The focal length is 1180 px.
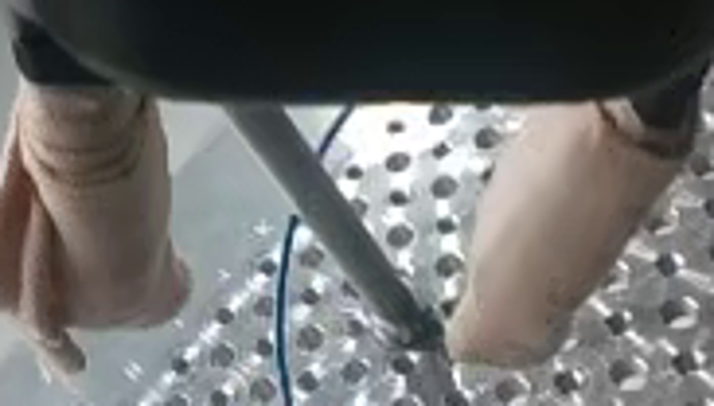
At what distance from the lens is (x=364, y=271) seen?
303mm

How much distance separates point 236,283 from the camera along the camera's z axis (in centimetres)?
36.1

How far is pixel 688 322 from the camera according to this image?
29.7 centimetres

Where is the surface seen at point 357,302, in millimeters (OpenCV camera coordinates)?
(0, 28, 338)

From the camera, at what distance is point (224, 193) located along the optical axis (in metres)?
0.39

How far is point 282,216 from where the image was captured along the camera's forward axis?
0.37m

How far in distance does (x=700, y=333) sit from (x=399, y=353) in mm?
77

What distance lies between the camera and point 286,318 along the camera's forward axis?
0.34m

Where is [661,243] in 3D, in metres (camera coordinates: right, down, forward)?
(0.078, 0.011, 0.312)

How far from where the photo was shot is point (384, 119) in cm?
37.5

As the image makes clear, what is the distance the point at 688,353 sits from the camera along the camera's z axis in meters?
0.29

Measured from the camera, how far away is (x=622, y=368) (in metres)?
0.29

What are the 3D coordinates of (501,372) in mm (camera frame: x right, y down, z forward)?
(37, 44, 307)
